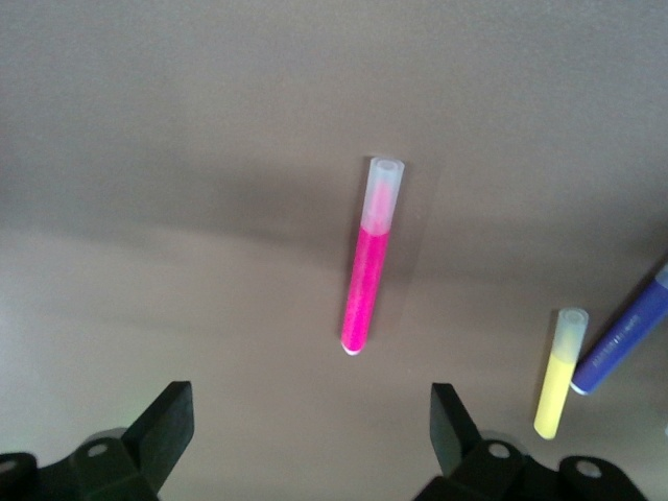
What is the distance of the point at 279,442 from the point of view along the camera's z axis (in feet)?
1.204

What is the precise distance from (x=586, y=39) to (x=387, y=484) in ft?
1.321

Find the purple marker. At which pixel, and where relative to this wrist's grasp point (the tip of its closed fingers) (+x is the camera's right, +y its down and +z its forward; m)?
[623,342], offset (0.180, -0.010, 0.073)

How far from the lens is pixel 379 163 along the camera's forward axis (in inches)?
7.37

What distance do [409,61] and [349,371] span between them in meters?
0.208

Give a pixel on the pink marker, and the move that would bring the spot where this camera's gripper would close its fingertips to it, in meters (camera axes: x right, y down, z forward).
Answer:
(368, 277), offset (0.028, -0.050, 0.059)

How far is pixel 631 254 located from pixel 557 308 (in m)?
0.049

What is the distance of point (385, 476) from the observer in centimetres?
39.1

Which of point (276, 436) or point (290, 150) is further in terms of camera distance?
point (276, 436)

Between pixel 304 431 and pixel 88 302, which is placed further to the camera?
pixel 304 431

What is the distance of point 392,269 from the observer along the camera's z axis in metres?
0.230

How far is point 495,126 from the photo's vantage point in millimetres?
175

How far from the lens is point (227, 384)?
0.315 m

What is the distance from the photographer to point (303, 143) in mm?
187

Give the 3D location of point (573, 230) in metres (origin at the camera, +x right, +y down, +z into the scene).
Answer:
(0.120, -0.013, 0.204)

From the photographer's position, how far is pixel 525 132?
175mm

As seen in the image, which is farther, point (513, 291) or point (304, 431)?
point (304, 431)

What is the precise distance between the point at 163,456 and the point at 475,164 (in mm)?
170

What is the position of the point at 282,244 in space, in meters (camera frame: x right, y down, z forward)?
(-0.030, -0.006, 0.225)
